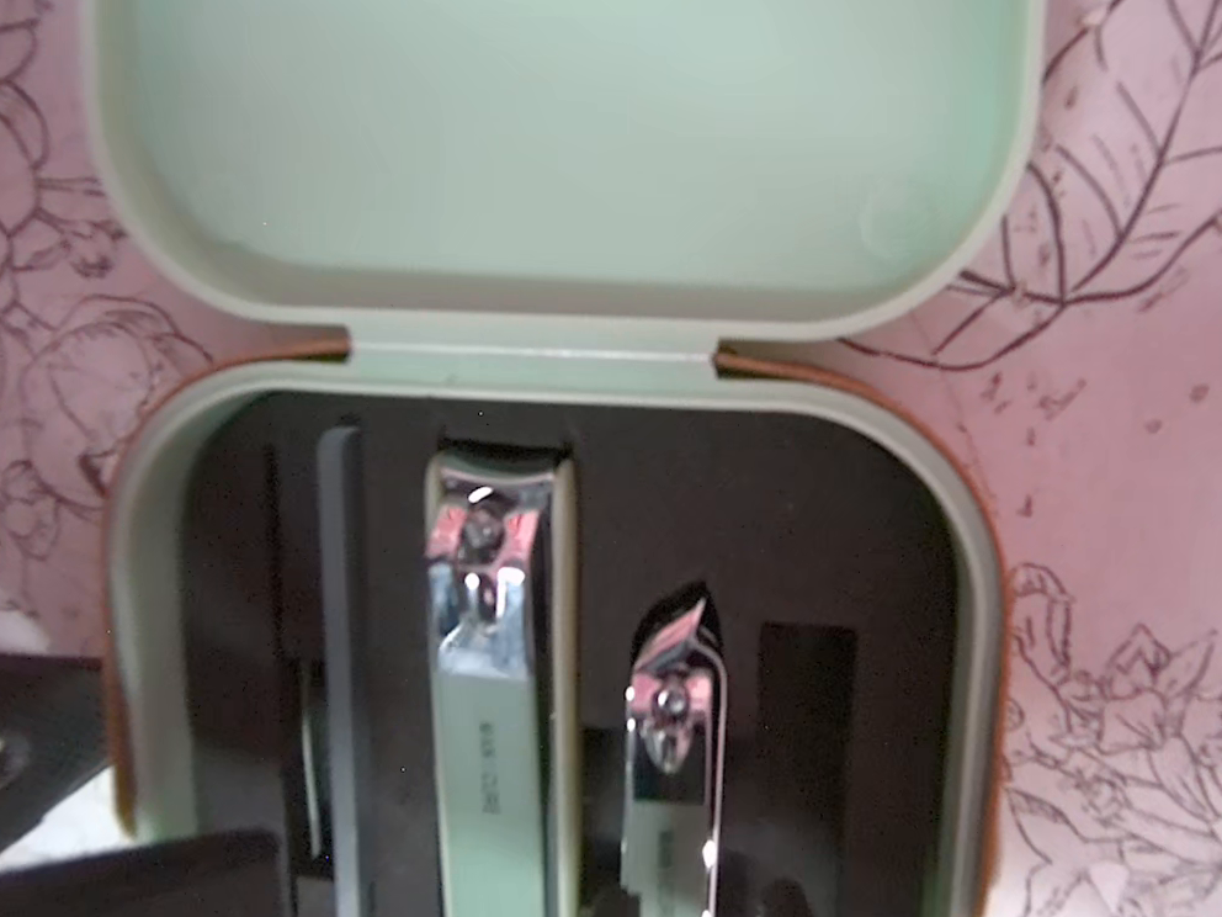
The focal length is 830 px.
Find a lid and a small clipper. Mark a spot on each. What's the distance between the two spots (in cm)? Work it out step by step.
Lid: pixel (572, 30), depth ≈ 10.0 cm
Small clipper: pixel (679, 651), depth ≈ 10.4 cm
Gap across the image ≈ 7.2 cm
Depth gap = 10.4 - 10.0 = 0.4 cm
Straight-line distance = √(gap across the image² + depth gap²) = √(7.2² + 0.4²) = 7.2 cm
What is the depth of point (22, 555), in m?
0.125
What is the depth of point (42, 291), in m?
0.118
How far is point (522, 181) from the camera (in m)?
0.102
